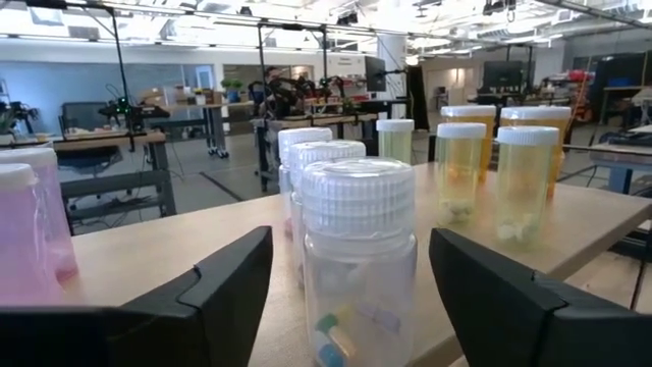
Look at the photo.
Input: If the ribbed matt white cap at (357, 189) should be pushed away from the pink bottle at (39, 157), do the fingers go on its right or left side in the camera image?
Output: Left.
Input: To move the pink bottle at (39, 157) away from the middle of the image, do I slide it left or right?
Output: Left.
